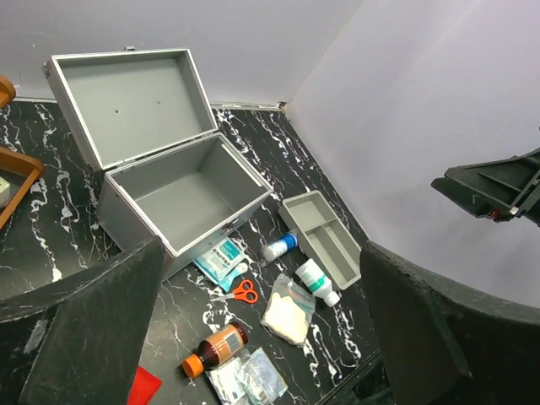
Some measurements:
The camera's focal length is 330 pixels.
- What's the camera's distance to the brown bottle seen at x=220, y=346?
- Somewhere near 0.480 meters.
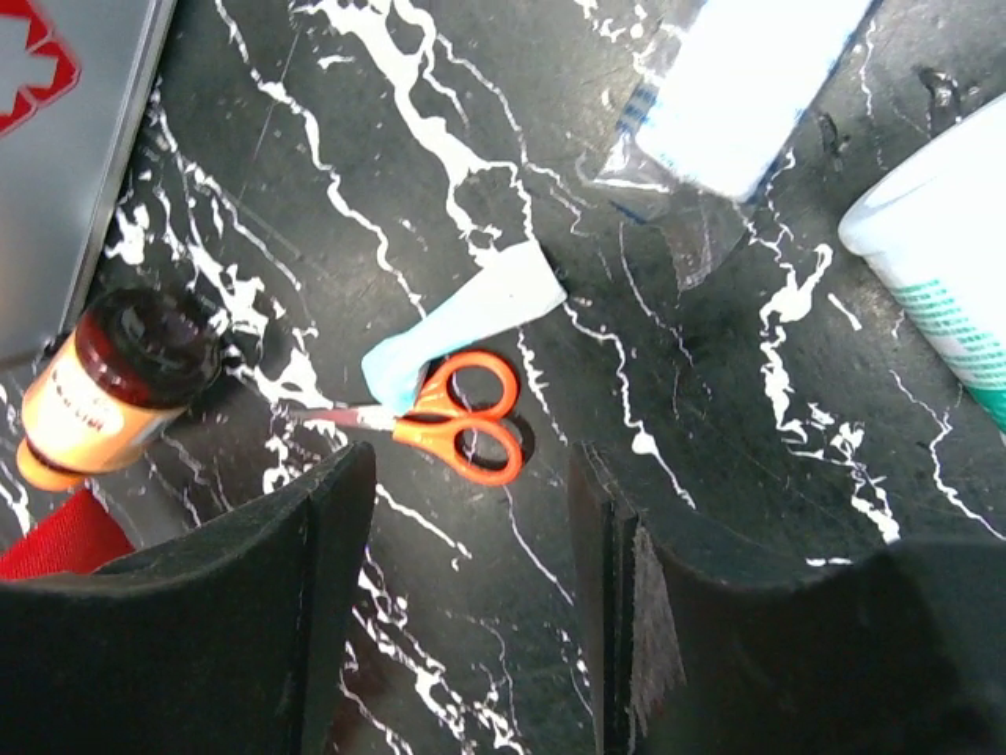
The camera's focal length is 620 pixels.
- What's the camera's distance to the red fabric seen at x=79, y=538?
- Somewhere near 0.236 meters.
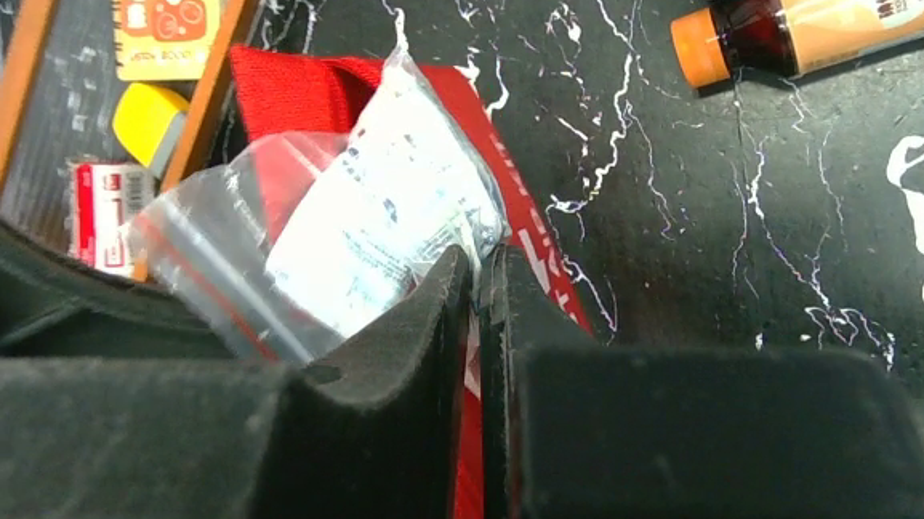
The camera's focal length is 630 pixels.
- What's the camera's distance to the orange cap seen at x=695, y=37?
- Somewhere near 0.237 meters.
